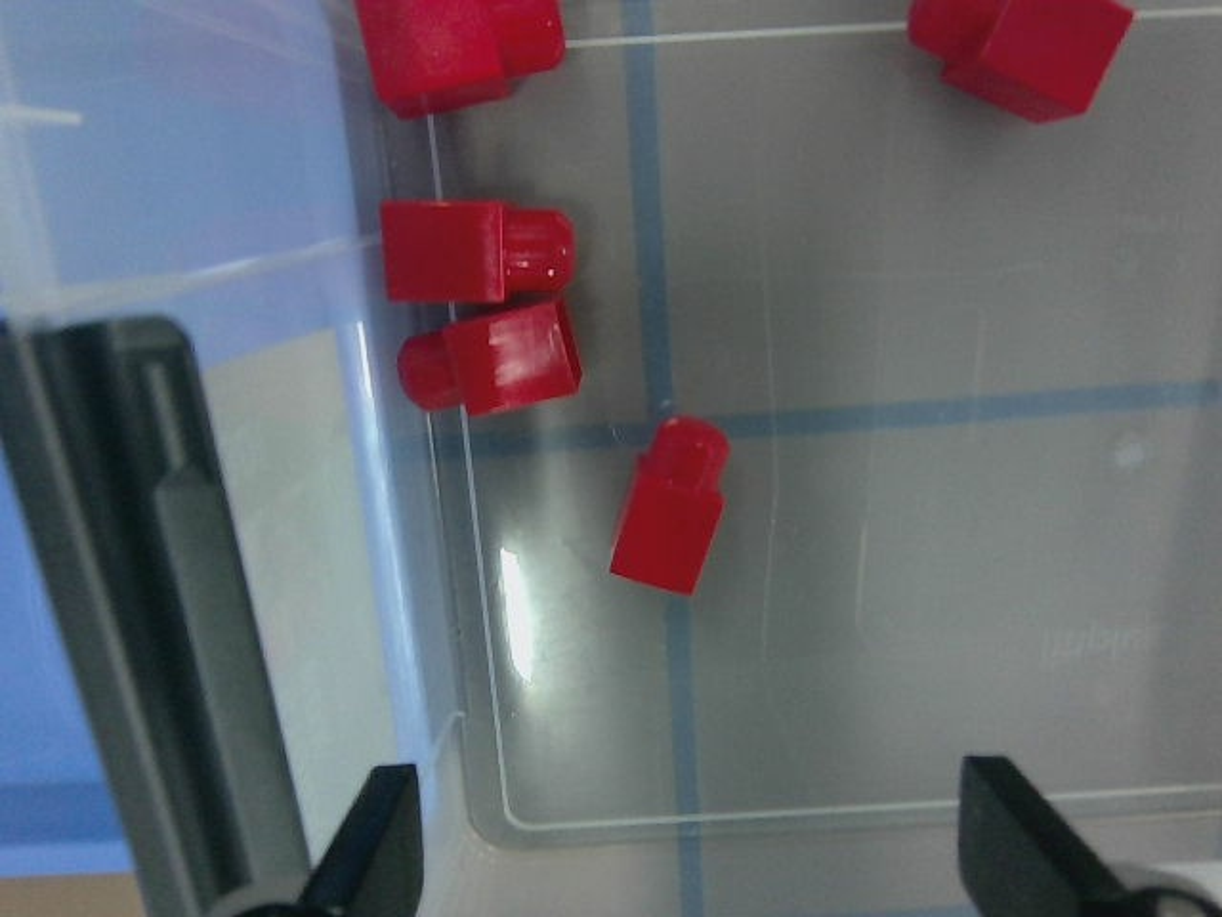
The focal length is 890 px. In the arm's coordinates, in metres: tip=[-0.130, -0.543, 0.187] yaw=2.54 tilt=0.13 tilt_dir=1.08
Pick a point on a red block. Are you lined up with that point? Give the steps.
Red block: pixel (673, 514)
Spot straight below the gripper: (648, 529)
Error right in the picture ≈ 0.007 m
Error up in the picture ≈ 0.005 m
Picture right, in the arm's axes = (cos(yaw), sin(yaw)) = (cos(2.54), sin(2.54)) = (-0.824, 0.566)
Picture up, in the arm's axes = (-sin(yaw), cos(yaw)) = (-0.566, -0.824)
Move = error right * picture right + error up * picture up = 0.007 * (-0.824, 0.566) + 0.005 * (-0.566, -0.824) = (-0.009, 0.000) m
Target = tip + move = (-0.130, -0.543) + (-0.009, 0.000) = (-0.139, -0.543) m
Length of the move = sqrt((-0.009)^2 + 0.000^2) = 0.009 m
Lined up (within 0.02 m)? 0.009 < 0.02, so yes
